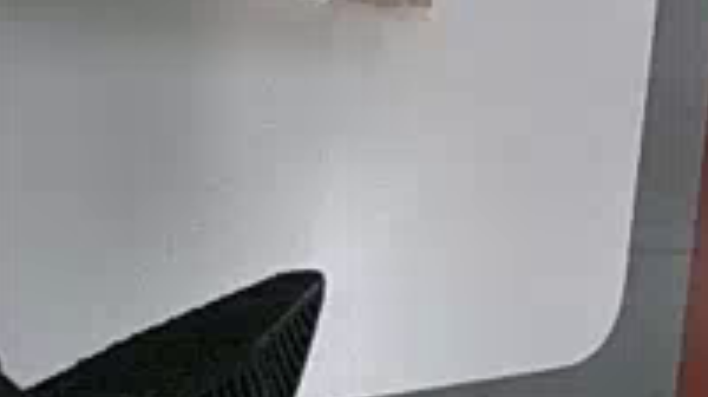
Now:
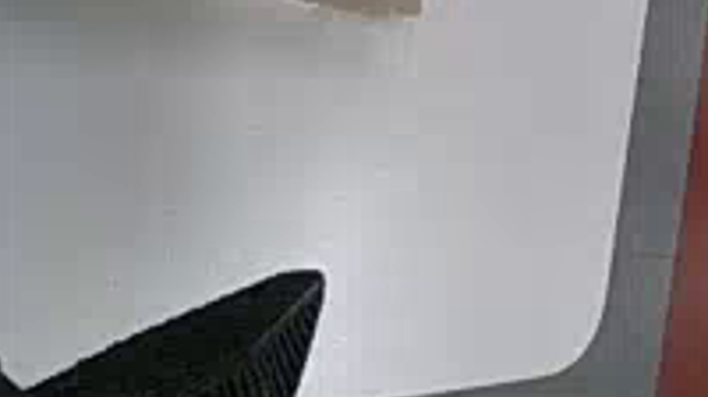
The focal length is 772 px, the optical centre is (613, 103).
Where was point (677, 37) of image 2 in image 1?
[688, 32]
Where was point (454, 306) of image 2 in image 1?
[471, 301]
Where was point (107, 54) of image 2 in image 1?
[118, 55]
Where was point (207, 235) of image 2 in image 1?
[221, 234]
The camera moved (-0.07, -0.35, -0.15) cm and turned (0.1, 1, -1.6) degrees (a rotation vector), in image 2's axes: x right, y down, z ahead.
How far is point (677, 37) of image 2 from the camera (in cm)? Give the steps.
Match in image 1: (688, 32)
Lens distortion: small
With the camera's turn undone = (688, 32) rotated by (-0.1, -1, 1.6) degrees = (676, 35)
Disparity in y = 35 − 37 = -2 px, too small to triangulate
Estimated depth ≈ 206.2 cm
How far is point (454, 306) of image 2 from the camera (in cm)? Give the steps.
Match in image 1: (471, 301)
Lens distortion: small
With the camera's turn undone = (471, 301) rotated by (-0.1, -1, 1.6) degrees = (451, 299)
Disparity in y = 299 − 306 = -7 px, too small to triangulate
Estimated depth ≈ 33.3 cm
